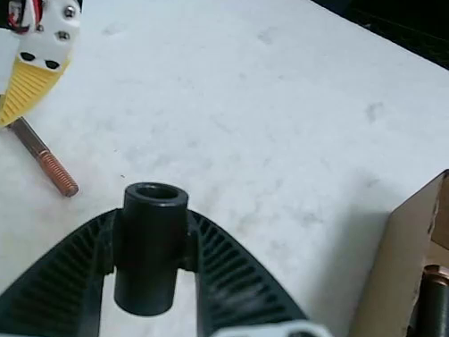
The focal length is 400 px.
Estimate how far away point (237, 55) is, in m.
0.349
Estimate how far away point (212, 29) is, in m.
0.369
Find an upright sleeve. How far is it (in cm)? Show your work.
Pixel: (149, 259)
Endpoints: (144, 316), (156, 182)
Apparent size = √((156 - 144)² + (316 - 182)²) = 135 px
Physical size ≈ 4.2 cm
Depth = focal length · physical size / apparent size = 400 · 4.2 / 135 = 12.4 cm
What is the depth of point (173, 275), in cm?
12.6
